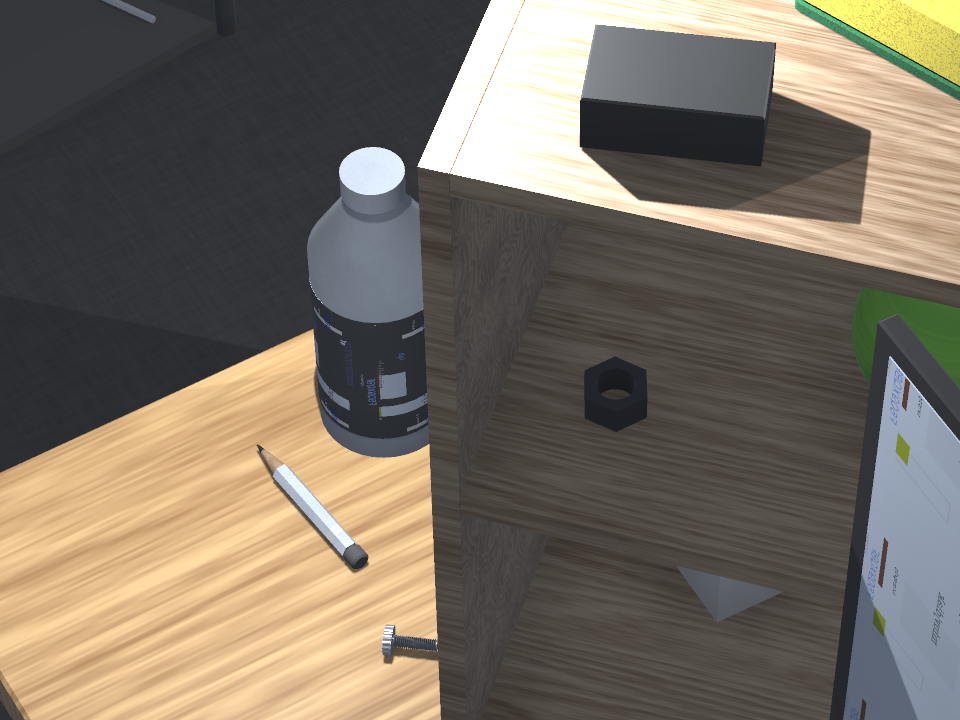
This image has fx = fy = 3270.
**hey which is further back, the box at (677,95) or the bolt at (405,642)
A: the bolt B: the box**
A

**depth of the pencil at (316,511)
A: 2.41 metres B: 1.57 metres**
B

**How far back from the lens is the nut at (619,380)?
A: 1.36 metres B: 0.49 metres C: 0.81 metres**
A

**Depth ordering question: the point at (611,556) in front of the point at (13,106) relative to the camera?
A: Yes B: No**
A

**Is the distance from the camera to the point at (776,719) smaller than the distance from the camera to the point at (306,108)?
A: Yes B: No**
A

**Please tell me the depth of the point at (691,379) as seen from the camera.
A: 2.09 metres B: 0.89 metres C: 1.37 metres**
C

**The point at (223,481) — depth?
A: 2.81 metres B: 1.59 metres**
B

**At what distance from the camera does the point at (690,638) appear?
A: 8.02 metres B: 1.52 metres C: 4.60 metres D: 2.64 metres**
B

